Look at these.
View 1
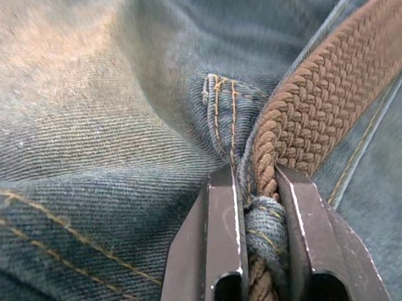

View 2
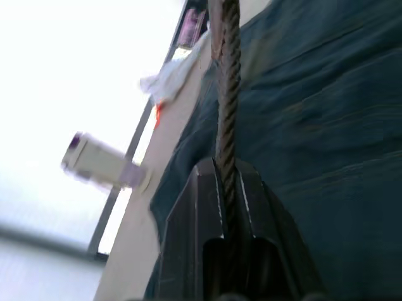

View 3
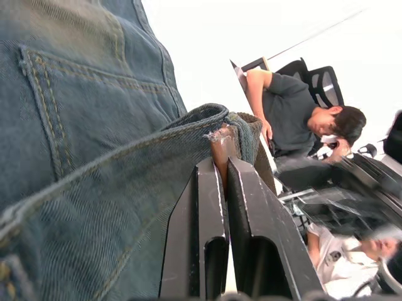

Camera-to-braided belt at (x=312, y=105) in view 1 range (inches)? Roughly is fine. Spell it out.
four inches
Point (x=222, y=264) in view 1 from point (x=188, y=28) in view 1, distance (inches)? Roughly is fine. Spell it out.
four inches
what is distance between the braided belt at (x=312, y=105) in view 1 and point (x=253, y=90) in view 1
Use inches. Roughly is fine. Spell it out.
one inch
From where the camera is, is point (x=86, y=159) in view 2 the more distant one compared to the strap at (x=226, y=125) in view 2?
yes
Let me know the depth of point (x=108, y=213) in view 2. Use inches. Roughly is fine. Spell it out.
thirty inches
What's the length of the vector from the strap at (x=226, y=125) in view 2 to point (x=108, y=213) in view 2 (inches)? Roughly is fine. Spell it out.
thirty inches
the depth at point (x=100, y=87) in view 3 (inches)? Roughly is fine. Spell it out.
six inches
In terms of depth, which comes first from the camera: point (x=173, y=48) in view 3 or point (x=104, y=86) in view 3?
point (x=104, y=86) in view 3
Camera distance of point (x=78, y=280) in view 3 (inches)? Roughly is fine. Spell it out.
four inches
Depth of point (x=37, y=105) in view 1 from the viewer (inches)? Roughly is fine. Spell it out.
four inches
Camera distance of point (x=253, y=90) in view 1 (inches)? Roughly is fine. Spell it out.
five inches
